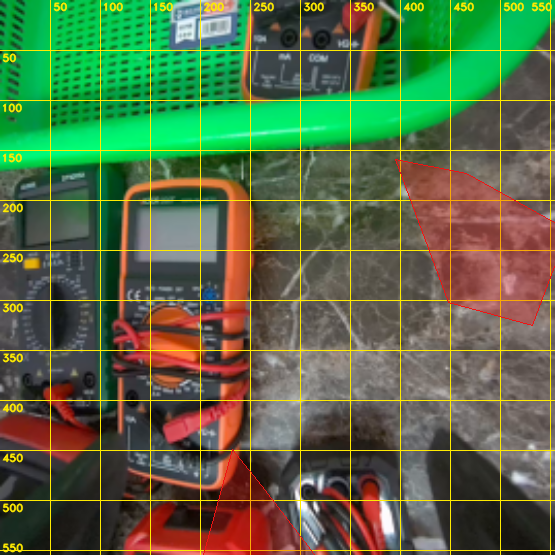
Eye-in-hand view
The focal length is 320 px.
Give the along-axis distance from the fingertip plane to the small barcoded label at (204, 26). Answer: 22.5 cm.
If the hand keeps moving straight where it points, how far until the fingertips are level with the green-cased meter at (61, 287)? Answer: 14.0 cm.
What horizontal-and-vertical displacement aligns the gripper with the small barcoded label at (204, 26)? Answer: Left by 5.4 cm and up by 13.0 cm.
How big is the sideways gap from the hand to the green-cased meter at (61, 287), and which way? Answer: Left by 15.7 cm.
